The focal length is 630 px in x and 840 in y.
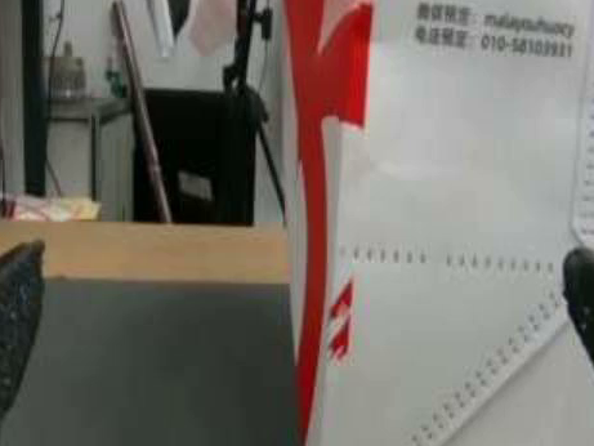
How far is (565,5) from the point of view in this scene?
223mm

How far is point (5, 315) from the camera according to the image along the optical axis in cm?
10.1

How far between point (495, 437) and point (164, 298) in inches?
14.18

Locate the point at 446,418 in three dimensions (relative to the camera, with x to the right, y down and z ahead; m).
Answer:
(0.055, 0.055, 0.238)

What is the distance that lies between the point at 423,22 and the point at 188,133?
2.510 metres

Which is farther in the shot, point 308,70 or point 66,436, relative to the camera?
point 66,436

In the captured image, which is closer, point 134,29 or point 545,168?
point 545,168

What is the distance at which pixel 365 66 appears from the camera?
22.0 cm

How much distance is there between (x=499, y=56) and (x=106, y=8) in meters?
2.532

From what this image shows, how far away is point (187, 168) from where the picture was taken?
2686mm

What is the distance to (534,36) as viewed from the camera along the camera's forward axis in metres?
0.223

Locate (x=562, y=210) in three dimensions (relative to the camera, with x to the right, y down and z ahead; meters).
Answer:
(0.094, -0.003, 0.231)

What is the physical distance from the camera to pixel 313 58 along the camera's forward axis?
255 millimetres

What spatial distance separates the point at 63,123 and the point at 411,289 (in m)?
1.720

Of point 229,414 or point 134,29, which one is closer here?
point 229,414

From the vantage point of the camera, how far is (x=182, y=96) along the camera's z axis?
2646 millimetres

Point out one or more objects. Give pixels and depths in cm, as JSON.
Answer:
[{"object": "bag", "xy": [530, 195], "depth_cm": 23.0}]

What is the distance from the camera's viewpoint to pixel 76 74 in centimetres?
189.3
